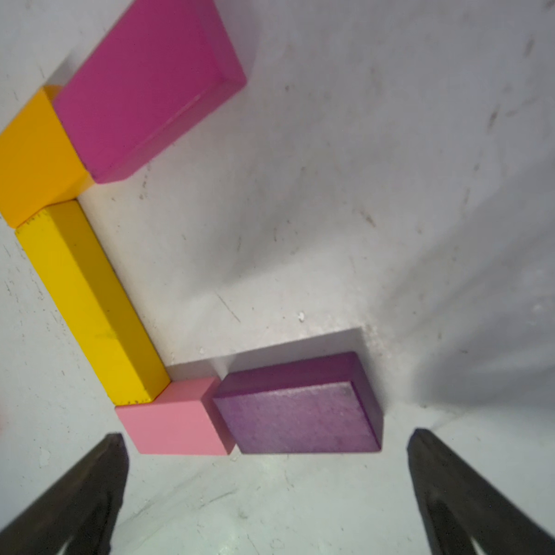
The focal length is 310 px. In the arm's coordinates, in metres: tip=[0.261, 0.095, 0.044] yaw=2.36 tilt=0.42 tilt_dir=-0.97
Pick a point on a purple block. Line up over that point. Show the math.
Purple block: pixel (296, 407)
Where the gripper would land: (288, 403)
Gap right in the picture ≈ 0.003 m
Gap up in the picture ≈ 0.000 m
Picture right, in the arm's axes = (cos(yaw), sin(yaw)) = (cos(2.36), sin(2.36)) = (-0.710, 0.704)
Picture up, in the arm's axes = (-sin(yaw), cos(yaw)) = (-0.704, -0.710)
Move = gap right * picture right + gap up * picture up = 0.003 * (-0.710, 0.704) + 0.000 * (-0.704, -0.710) = (-0.002, 0.002) m
Goal = tip + move = (0.261, 0.095) + (-0.002, 0.002) = (0.259, 0.097) m
Distance to move = sqrt((-0.002)^2 + 0.002^2) = 0.003 m
Lined up before the move (within 0.02 m)? 0.003 < 0.02, so yes
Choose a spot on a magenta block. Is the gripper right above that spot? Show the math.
Magenta block: pixel (160, 72)
Where the gripper would land: (288, 403)
Gap right in the picture ≈ -0.038 m
Gap up in the picture ≈ 0.098 m
Picture right, in the arm's axes = (cos(yaw), sin(yaw)) = (cos(2.36), sin(2.36)) = (-0.710, 0.704)
Picture up, in the arm's axes = (-sin(yaw), cos(yaw)) = (-0.704, -0.710)
Move = gap right * picture right + gap up * picture up = -0.038 * (-0.710, 0.704) + 0.098 * (-0.704, -0.710) = (-0.042, -0.096) m
Goal = tip + move = (0.261, 0.095) + (-0.042, -0.096) = (0.219, -0.001) m
Distance to move = sqrt((-0.042)^2 + (-0.096)^2) = 0.105 m
Lined up (within 0.02 m)? 0.105 >= 0.02, so no
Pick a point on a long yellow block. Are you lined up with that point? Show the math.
Long yellow block: pixel (55, 236)
Where the gripper would land: (288, 403)
Gap right in the picture ≈ -0.100 m
Gap up in the picture ≈ 0.047 m
Picture right, in the arm's axes = (cos(yaw), sin(yaw)) = (cos(2.36), sin(2.36)) = (-0.710, 0.704)
Picture up, in the arm's axes = (-sin(yaw), cos(yaw)) = (-0.704, -0.710)
Move = gap right * picture right + gap up * picture up = -0.100 * (-0.710, 0.704) + 0.047 * (-0.704, -0.710) = (0.038, -0.104) m
Goal = tip + move = (0.261, 0.095) + (0.038, -0.104) = (0.299, -0.009) m
Distance to move = sqrt(0.038^2 + (-0.104)^2) = 0.111 m
Lined up (within 0.02 m)? 0.111 >= 0.02, so no
